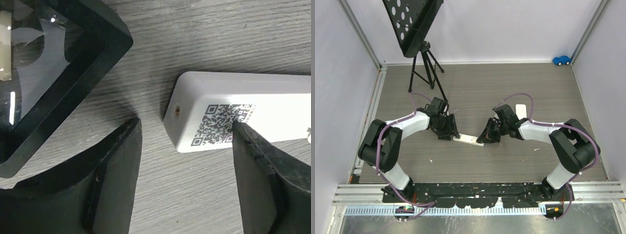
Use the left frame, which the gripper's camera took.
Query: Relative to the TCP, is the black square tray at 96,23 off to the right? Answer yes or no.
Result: no
